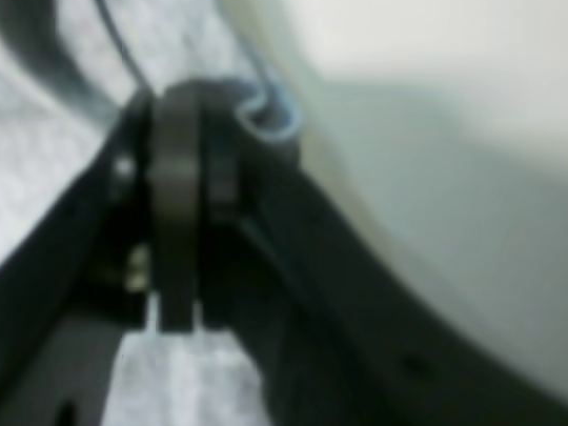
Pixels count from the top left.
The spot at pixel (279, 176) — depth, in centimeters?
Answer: About 9.2 centimeters.
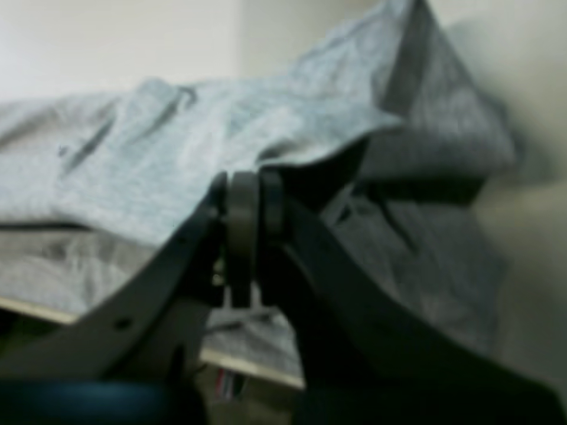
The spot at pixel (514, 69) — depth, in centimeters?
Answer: About 18.1 centimeters.
